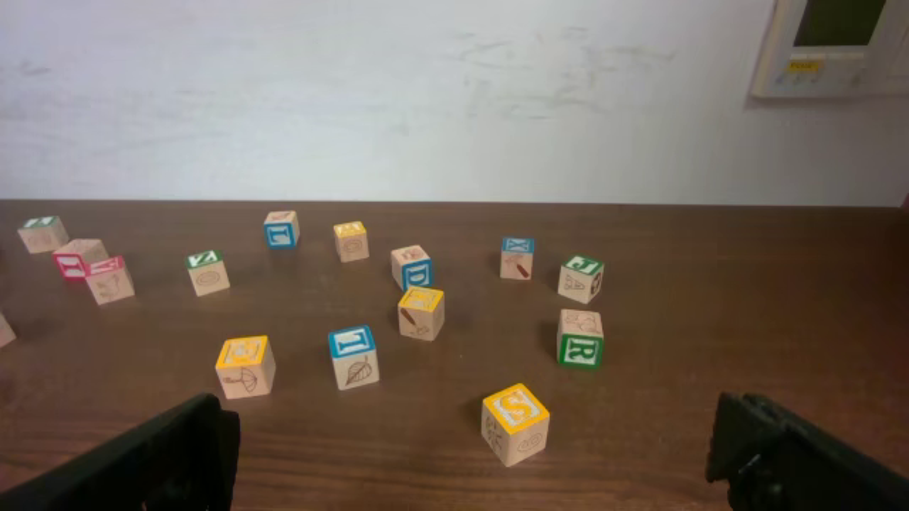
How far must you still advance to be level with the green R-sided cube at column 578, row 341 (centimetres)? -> 20.8 cm
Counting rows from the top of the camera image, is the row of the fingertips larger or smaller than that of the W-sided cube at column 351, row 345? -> larger
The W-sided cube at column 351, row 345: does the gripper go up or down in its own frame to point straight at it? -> down
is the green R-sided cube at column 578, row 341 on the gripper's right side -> yes
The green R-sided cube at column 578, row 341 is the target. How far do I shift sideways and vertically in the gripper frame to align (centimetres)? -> 9.2 cm right; 12.6 cm down
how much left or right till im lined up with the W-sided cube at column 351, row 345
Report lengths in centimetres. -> 7.0 cm left
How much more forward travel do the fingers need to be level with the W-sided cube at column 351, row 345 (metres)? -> 0.194 m
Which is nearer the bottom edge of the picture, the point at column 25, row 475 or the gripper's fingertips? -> the point at column 25, row 475
